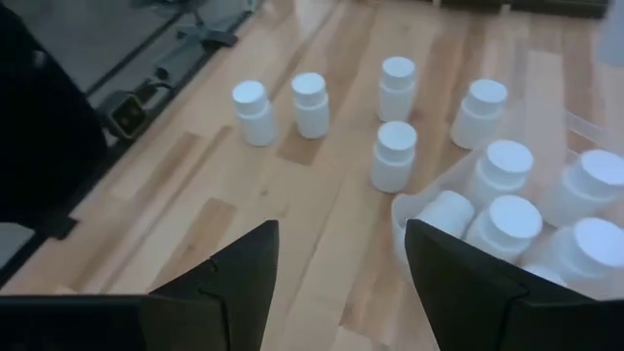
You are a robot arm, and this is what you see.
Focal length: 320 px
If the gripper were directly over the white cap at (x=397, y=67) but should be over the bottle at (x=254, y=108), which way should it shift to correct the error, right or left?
Left.
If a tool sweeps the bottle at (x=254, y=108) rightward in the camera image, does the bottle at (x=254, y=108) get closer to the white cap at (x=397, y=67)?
Yes.
